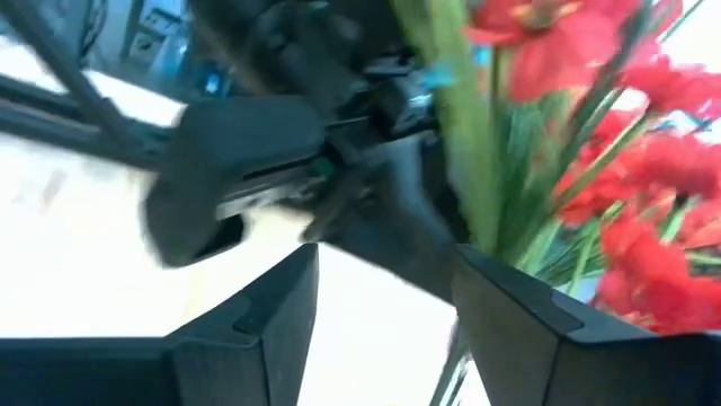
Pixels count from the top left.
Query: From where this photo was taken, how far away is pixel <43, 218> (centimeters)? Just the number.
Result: 30.0
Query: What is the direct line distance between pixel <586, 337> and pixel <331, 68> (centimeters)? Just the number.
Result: 12.2
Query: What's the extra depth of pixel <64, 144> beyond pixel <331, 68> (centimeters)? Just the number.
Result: 22.1
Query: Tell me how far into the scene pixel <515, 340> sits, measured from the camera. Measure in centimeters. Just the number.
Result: 7.1
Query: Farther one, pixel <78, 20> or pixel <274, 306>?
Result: pixel <78, 20>
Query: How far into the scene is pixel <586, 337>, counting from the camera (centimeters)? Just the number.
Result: 5.6
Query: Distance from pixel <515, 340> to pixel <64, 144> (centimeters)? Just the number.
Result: 44.7
